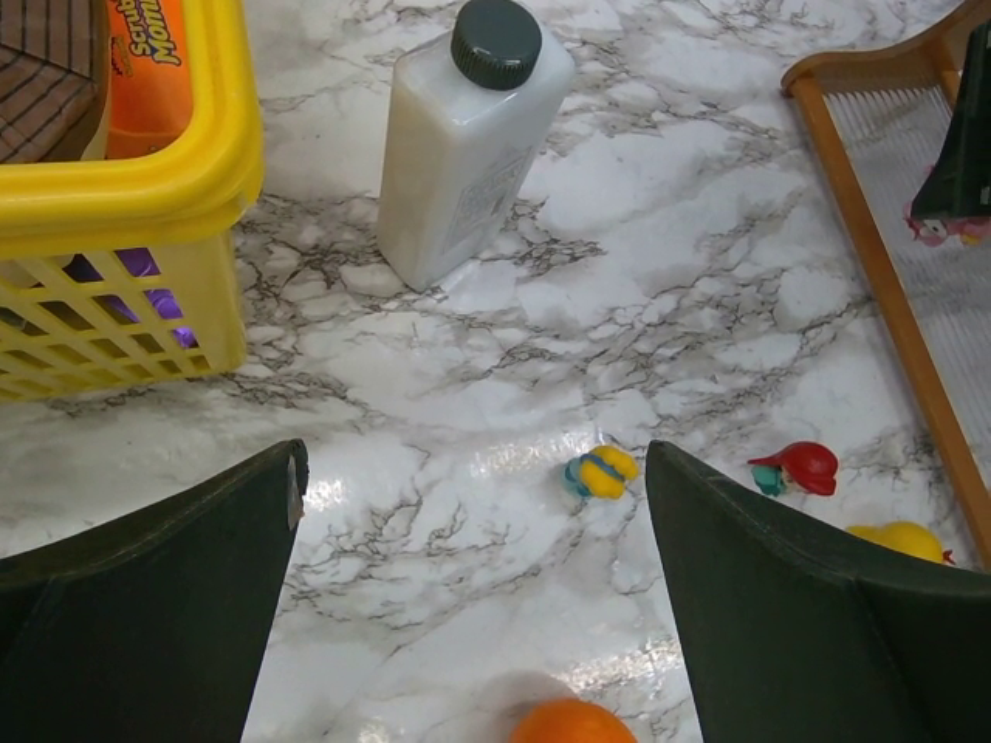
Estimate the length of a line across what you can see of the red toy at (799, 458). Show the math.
Actual size ≈ 2.7 cm
Endpoints: (790, 479), (807, 442)
Apparent size = √((807 - 790)² + (479 - 442)²) = 41 px
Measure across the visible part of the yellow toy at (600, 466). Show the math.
Actual size ≈ 2.9 cm
Endpoints: (600, 446), (600, 497)
Apparent size = 497 - 446 = 51 px
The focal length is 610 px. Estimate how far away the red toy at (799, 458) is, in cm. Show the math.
Depth = focal length × actual size / apparent size = 610 × 2.7 / 41 = 40.2 cm
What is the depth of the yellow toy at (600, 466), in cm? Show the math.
Depth = focal length × actual size / apparent size = 610 × 2.9 / 51 = 34.7 cm
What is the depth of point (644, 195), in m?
0.458
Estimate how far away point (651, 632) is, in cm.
37.1
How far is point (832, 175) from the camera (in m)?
0.484
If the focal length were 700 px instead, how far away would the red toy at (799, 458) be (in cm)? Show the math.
Depth = focal length × actual size / apparent size = 700 × 2.7 / 41 = 46.1 cm
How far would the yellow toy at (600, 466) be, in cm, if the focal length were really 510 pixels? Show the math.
Depth = focal length × actual size / apparent size = 510 × 2.9 / 51 = 29.0 cm
